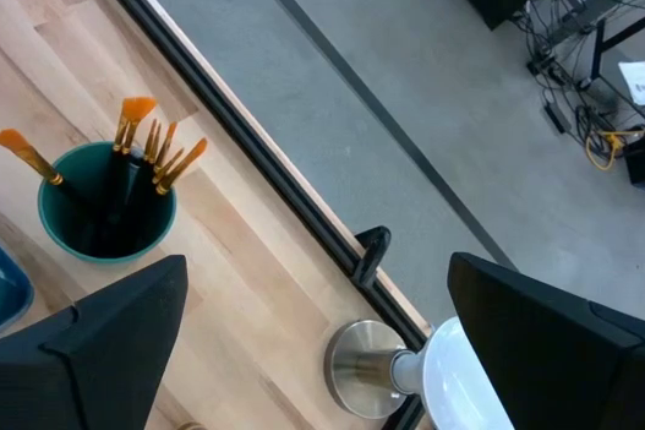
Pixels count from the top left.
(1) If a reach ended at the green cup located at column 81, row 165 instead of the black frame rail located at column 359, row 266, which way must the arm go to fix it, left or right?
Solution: Right
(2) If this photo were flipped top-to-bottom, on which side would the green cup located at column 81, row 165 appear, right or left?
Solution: Left
